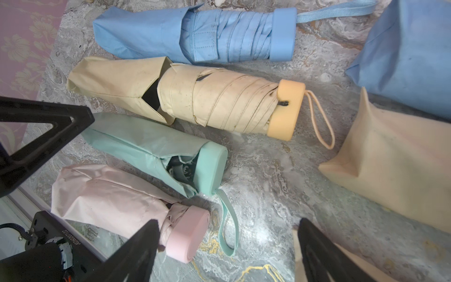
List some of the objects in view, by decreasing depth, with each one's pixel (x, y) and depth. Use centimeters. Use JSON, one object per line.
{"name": "blue fabric pouch", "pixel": [124, 34], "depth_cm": 20.3}
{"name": "beige fabric pouch", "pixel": [130, 85], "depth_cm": 19.9}
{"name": "blue folding umbrella", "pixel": [186, 35], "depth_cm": 18.1}
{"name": "beige folding umbrella", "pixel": [288, 107], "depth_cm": 14.3}

